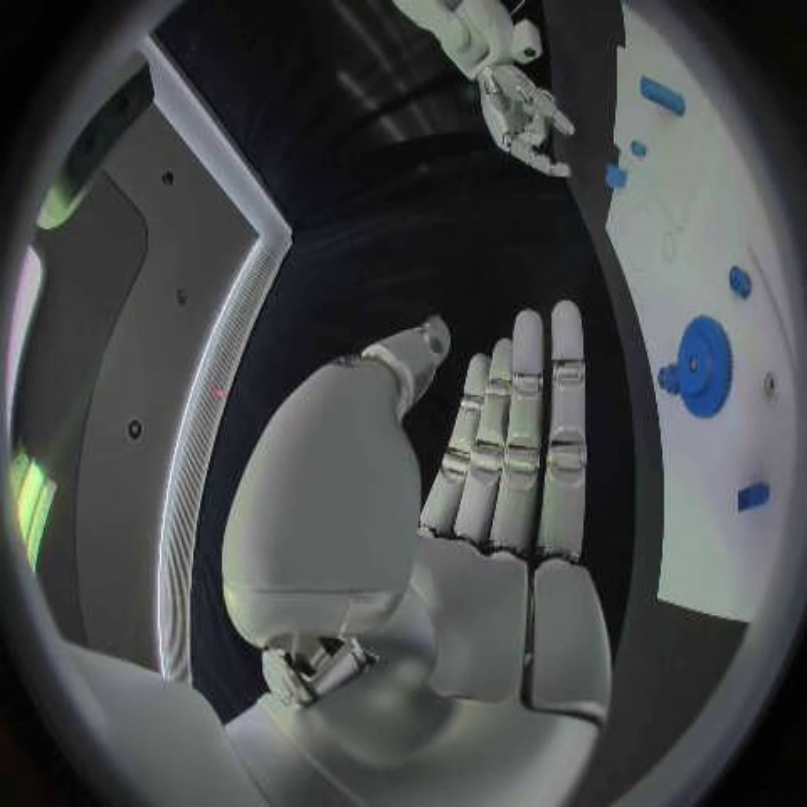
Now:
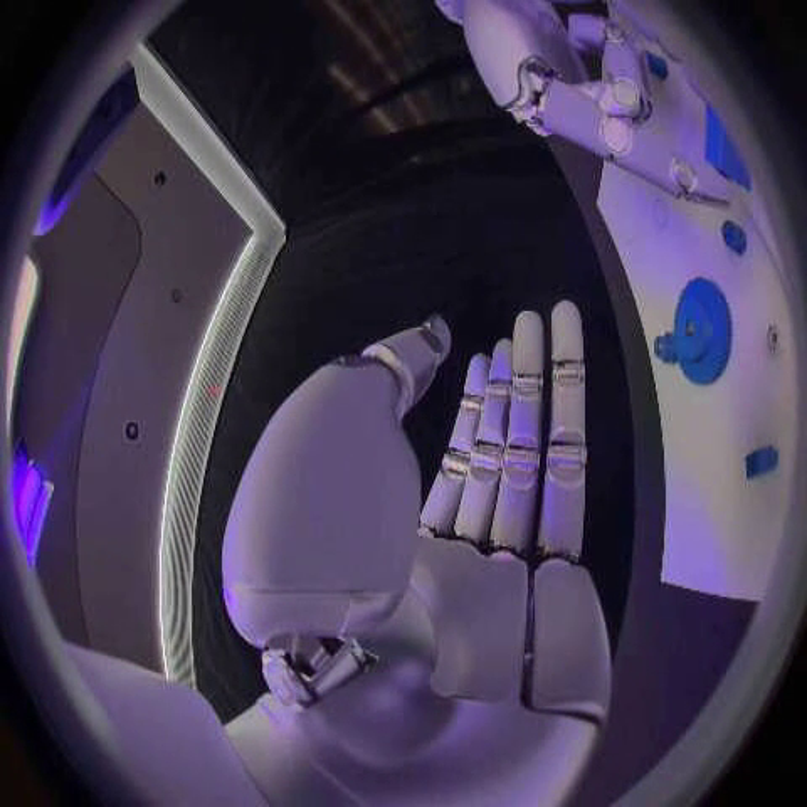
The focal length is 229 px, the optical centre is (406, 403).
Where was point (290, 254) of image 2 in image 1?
[295, 259]
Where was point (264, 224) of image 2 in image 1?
[271, 227]
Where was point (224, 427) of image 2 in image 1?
[227, 430]
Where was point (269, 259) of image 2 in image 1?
[276, 263]
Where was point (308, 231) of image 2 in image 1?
[314, 236]
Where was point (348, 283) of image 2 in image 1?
[355, 291]
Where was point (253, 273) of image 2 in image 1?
[258, 276]
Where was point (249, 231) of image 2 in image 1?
[256, 234]
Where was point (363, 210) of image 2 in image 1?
[370, 218]
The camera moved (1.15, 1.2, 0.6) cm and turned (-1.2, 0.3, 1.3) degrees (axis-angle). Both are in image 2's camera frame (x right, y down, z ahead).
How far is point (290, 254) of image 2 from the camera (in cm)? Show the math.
In image 1: (295, 259)
Lens distortion: too large to triangulate
Estimated depth ~ 121.5 cm
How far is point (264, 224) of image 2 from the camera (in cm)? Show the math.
In image 1: (271, 227)
Lens distortion: too large to triangulate
Estimated depth ~ 124.3 cm
